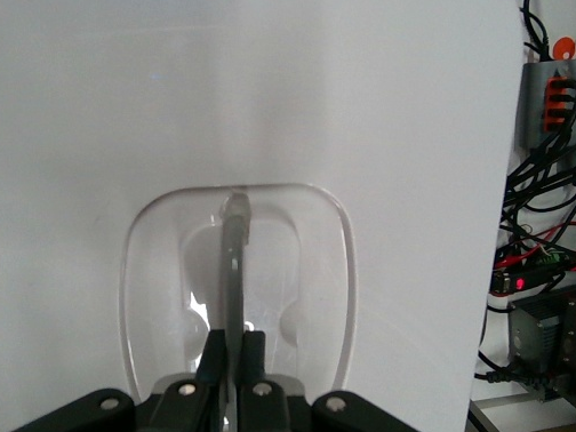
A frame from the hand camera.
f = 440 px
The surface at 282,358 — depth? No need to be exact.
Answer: 19 centimetres
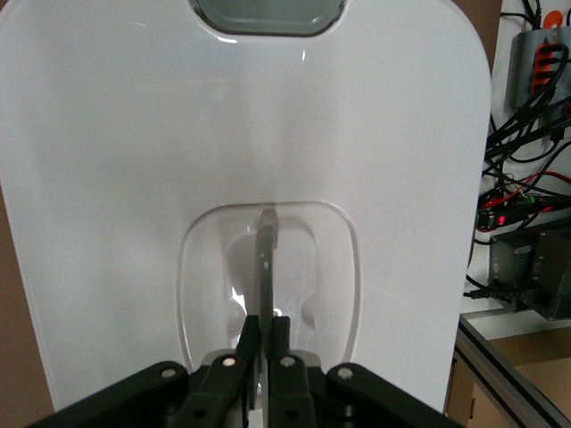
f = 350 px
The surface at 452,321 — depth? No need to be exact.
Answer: 21 centimetres
